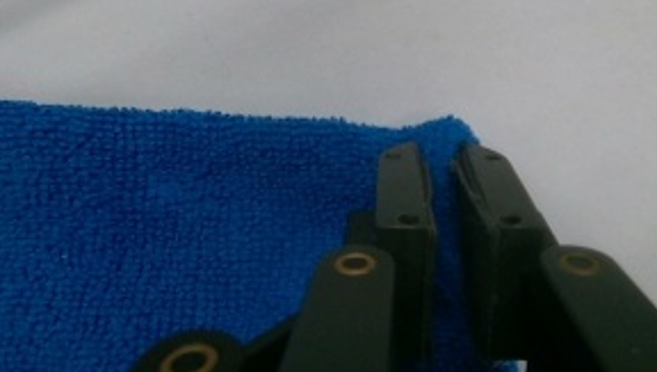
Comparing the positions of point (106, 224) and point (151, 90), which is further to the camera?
point (151, 90)

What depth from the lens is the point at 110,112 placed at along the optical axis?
0.105 m

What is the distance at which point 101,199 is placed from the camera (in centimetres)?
10.3

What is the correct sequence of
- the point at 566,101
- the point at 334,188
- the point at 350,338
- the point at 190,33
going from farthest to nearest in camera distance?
1. the point at 190,33
2. the point at 566,101
3. the point at 334,188
4. the point at 350,338

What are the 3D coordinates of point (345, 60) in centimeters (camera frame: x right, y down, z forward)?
(0.5, -3.4, 13.2)

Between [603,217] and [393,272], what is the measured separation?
70mm

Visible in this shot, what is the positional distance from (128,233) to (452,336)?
6.4 centimetres

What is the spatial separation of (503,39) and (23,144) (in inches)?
4.50

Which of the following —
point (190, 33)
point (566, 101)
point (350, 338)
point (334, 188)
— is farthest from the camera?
point (190, 33)

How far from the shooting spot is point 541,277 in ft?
0.211

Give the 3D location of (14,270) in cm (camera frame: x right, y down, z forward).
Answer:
(-5.8, 1.6, 10.1)

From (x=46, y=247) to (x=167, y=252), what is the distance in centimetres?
2.3

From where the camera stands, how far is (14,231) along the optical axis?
0.103m

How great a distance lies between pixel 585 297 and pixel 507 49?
88mm

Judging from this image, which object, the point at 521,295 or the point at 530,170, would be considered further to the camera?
the point at 530,170

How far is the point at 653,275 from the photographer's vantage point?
10.4 centimetres

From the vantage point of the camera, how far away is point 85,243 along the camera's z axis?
0.332 ft

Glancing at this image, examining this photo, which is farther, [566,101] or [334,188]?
[566,101]

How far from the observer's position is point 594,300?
0.057 metres

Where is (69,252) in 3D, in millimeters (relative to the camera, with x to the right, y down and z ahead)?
(-49, 12, 101)

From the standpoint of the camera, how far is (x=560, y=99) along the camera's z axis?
4.75 inches

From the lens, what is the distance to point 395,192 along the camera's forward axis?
8.0 centimetres

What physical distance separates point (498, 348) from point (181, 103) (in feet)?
0.323
